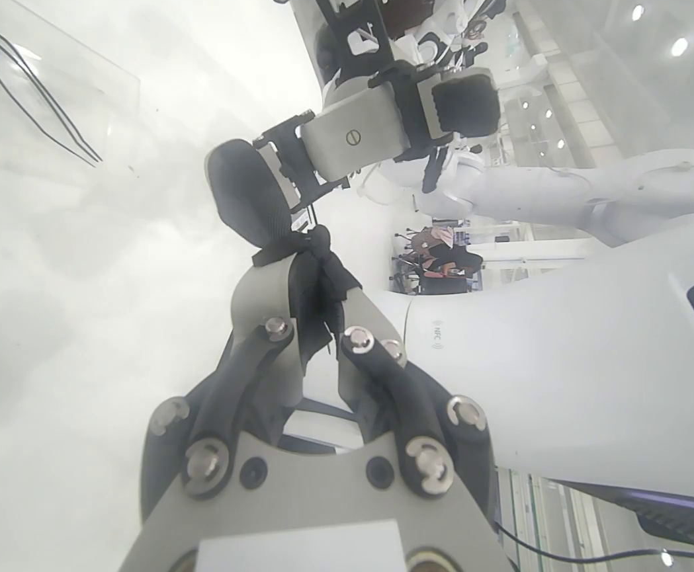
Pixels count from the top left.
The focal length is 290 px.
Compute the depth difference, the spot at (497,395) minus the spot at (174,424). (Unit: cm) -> 26.5
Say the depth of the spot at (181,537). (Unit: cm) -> 5.4
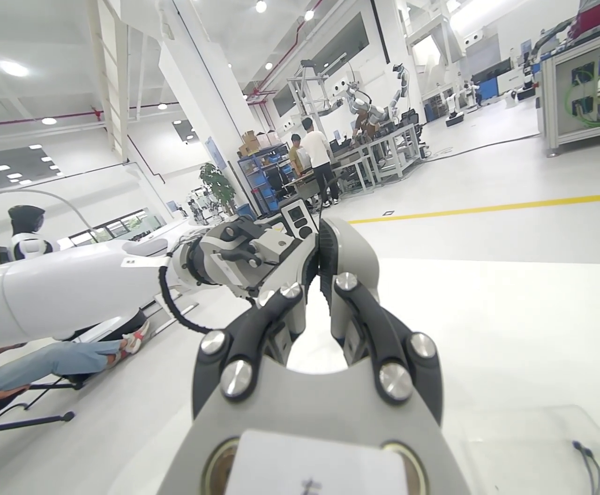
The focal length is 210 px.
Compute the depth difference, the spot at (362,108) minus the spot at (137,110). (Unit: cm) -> -224.8
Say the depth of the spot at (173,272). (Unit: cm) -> 23.5
